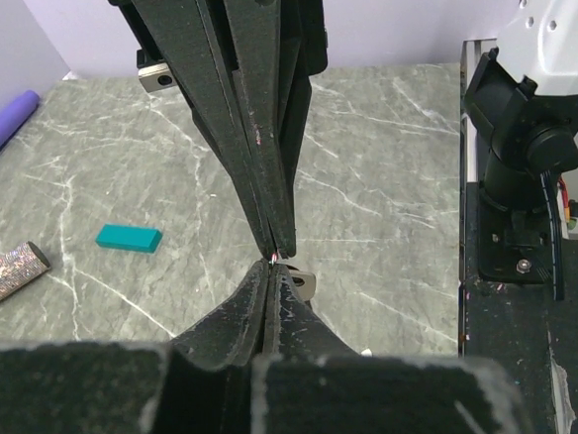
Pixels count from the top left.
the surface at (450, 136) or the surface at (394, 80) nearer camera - The surface at (450, 136)
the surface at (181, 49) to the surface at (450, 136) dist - 44.1cm
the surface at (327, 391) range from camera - 3.2cm
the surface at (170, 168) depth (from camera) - 56.7cm
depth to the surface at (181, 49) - 12.3cm
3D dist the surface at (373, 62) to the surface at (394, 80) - 9.3cm
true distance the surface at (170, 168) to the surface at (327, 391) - 56.4cm
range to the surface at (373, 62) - 66.6cm
